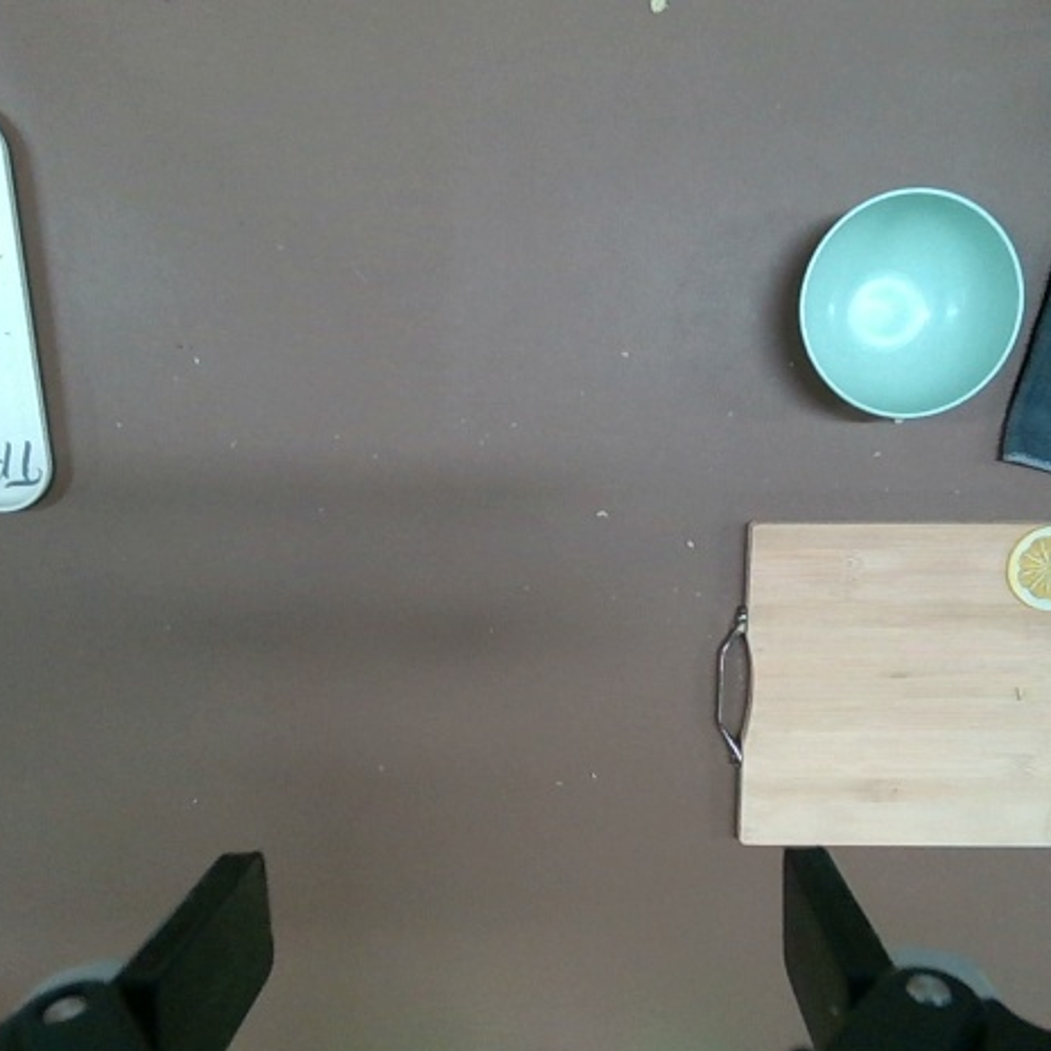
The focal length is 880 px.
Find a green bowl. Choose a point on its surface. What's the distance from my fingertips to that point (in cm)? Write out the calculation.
Where the fingertips would meet: pixel (528, 864), depth ≈ 16.4 cm
Green bowl: pixel (914, 281), depth ≈ 55.3 cm
Forward = object depth - fingertip depth = 55.3 - 16.4 = 38.9 cm
Right of the fingertips ≈ 21.9 cm
Down from the fingertips ≈ -22.8 cm
Distance = sqrt(forward^2 + right^2 + down^2) = sqrt(38.9^2 + 21.9^2 + (-22.8)^2) = 50.1 cm
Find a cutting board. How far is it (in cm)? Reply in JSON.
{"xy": [921, 701], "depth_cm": 60.9}
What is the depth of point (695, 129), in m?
0.551
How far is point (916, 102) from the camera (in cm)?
54.6
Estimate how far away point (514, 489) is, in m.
0.598
